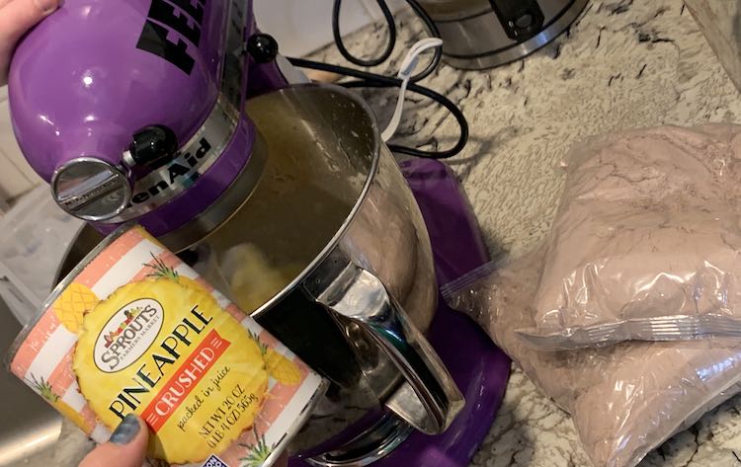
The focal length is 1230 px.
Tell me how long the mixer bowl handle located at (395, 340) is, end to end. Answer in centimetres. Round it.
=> 13
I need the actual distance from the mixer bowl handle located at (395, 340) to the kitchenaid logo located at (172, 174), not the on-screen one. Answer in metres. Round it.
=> 0.19
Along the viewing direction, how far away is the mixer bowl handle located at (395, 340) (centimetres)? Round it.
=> 82
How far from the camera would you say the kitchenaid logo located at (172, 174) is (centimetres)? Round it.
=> 85
